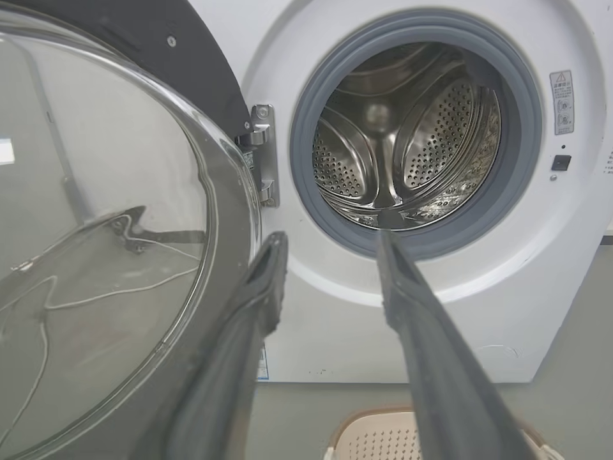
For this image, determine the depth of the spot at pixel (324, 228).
That's 18.7 inches.

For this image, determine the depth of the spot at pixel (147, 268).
That's 11.4 inches.

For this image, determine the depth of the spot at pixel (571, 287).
That's 18.6 inches.

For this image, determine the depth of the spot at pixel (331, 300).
That's 20.5 inches.

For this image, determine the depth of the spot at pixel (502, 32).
That's 12.9 inches.

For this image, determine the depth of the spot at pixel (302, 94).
That's 15.2 inches.

